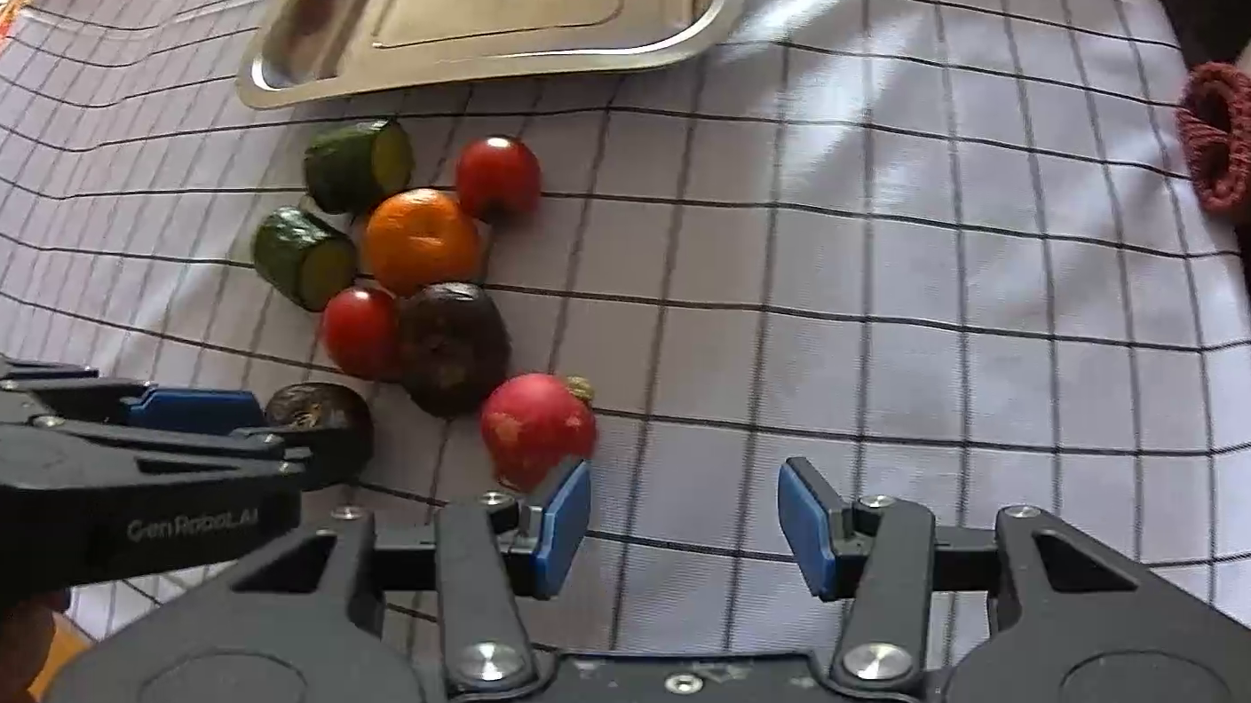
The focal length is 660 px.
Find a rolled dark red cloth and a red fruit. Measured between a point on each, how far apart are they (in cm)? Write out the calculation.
Rolled dark red cloth: at (1240, 144), depth ~ 19.3 cm
Red fruit: at (536, 428), depth ~ 18.9 cm
Offset in the image plane ~ 28.9 cm
Depth offset = 19.3 - 18.9 = 0.4 cm
Straight-line distance = sqrt(offset in the image plane**2 + depth offset**2) = sqrt(28.9**2 + 0.4**2) = 28.9 cm
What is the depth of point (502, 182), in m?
0.23
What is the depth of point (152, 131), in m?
0.32
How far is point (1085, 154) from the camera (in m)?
0.24
